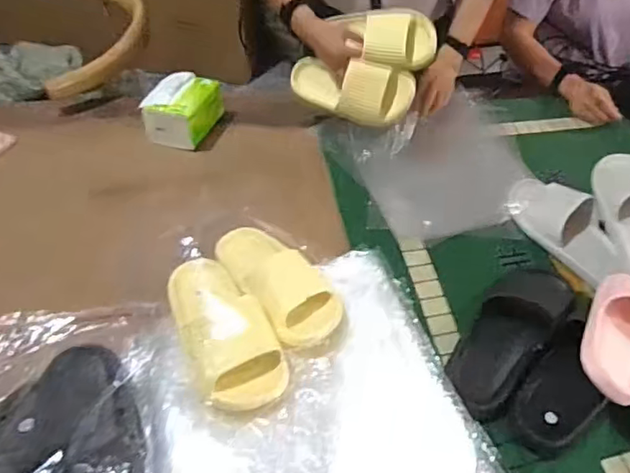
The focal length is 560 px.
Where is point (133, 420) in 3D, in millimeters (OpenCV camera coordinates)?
(-195, 199, 717)

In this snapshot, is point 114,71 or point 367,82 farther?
point 114,71

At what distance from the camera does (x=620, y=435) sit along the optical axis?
2.266 feet

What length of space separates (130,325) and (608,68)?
1.24 m

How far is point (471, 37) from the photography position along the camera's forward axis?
1105mm

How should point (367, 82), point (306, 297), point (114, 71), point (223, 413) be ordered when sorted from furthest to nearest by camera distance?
1. point (114, 71)
2. point (367, 82)
3. point (306, 297)
4. point (223, 413)

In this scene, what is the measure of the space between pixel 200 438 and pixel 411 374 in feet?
0.83

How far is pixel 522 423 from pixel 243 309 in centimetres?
38.1

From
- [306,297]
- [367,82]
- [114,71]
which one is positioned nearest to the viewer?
[306,297]

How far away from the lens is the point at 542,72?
1.25 m

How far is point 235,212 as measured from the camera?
0.99 m

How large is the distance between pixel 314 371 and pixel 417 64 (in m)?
0.57

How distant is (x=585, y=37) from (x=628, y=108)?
0.23 m

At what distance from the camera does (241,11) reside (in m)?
2.46

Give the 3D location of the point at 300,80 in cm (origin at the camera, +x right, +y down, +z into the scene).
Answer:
(-2.7, -30.9, 108.8)

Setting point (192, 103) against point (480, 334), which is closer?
point (480, 334)

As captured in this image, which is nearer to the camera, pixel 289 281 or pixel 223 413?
pixel 223 413

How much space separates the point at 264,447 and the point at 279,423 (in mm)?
29

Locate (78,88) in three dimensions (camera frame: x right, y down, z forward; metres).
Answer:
(-0.478, -0.313, 1.217)

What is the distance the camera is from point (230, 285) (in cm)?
82.3

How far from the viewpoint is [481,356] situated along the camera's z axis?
762mm

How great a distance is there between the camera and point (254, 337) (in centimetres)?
75.6

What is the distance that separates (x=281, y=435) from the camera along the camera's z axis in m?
0.71
